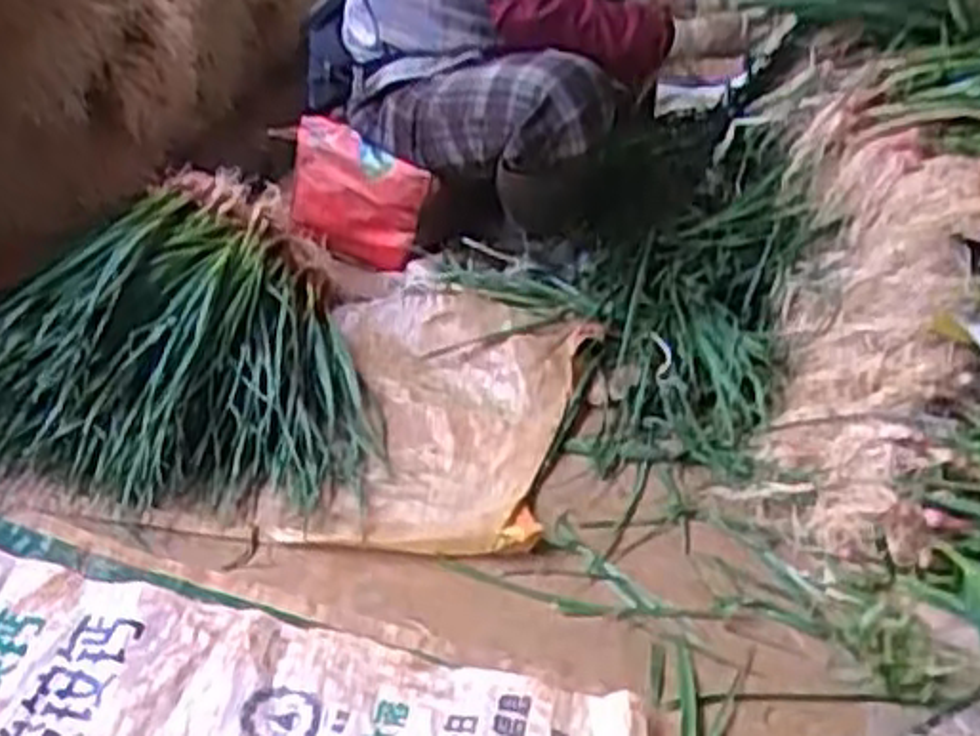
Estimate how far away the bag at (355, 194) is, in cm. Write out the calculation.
Endpoints: (295, 134), (436, 186)
Physical span ≈ 24.8 cm
Span in pixels = √((436 - 295)² + (186 - 134)²) = 150 px
Focal length ≈ 1160 px
Distance = focal length × physical span / span in pixels = 1160 × 24.8 / 150 = 191.8 cm
